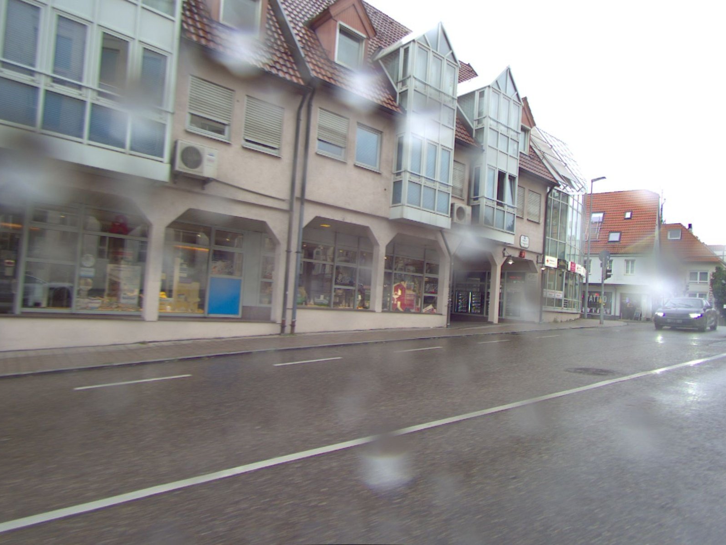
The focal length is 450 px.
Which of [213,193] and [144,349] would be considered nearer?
[144,349]

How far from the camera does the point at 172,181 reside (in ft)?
32.7

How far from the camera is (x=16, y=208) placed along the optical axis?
38.8ft

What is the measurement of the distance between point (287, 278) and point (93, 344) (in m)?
4.79

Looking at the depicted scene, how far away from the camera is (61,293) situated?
13.0 metres

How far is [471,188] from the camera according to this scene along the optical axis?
16.9 m

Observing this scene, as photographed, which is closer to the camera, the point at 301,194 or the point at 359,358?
the point at 301,194

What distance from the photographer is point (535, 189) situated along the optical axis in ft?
66.2

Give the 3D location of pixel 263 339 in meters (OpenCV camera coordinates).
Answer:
(-2.42, 1.56, 10.84)

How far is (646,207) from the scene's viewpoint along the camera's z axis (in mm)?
42698

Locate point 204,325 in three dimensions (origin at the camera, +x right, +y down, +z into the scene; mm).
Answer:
(-3811, 1227, 10659)

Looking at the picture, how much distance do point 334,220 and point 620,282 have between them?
35252 mm

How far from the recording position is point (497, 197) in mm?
18469

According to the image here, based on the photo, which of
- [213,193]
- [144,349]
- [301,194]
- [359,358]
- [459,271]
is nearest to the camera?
[144,349]

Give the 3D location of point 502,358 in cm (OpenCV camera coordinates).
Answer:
(271, 161, 872)

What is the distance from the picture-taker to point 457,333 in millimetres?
13263

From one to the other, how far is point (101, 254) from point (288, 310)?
7557 mm

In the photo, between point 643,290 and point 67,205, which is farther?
point 643,290

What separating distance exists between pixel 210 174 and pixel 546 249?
1669cm

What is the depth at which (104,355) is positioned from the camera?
30.1ft

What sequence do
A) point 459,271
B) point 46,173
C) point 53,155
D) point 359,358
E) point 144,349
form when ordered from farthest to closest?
1. point 459,271
2. point 359,358
3. point 144,349
4. point 46,173
5. point 53,155

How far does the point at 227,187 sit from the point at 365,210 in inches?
177

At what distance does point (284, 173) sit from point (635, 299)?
4069cm
